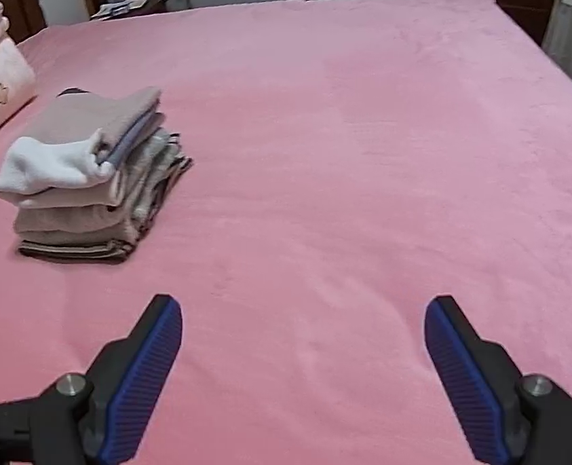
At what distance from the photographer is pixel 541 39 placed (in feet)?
7.72

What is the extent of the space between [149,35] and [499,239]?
1368mm

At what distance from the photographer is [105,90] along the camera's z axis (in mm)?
1026

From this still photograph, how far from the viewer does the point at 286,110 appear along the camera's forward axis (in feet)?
2.60

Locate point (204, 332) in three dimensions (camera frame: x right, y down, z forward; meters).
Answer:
(-0.095, 0.118, 0.469)

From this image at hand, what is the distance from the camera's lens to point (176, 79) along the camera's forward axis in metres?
1.00

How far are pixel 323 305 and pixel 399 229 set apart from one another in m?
0.15

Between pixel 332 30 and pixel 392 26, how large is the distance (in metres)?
0.19

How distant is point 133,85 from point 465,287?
96.2 centimetres

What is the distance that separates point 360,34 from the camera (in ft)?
3.52

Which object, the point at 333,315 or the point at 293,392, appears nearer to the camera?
the point at 293,392

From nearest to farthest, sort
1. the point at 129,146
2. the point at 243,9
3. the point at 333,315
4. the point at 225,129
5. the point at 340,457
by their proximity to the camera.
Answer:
the point at 340,457 → the point at 333,315 → the point at 129,146 → the point at 225,129 → the point at 243,9

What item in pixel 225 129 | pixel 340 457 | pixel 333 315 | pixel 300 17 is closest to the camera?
pixel 340 457

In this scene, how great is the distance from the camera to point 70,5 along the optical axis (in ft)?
6.40

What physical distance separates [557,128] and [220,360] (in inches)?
27.22

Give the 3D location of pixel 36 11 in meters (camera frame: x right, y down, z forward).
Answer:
(-1.229, -1.021, 1.526)

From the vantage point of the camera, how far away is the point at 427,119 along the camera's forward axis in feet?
2.33

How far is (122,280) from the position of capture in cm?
53.8

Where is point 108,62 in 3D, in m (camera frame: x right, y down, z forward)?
(-0.595, -0.548, 1.201)

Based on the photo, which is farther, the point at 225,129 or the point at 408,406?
the point at 225,129

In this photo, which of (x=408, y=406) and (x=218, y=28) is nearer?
(x=408, y=406)

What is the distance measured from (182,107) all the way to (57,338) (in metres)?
0.59

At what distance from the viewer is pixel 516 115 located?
0.68m
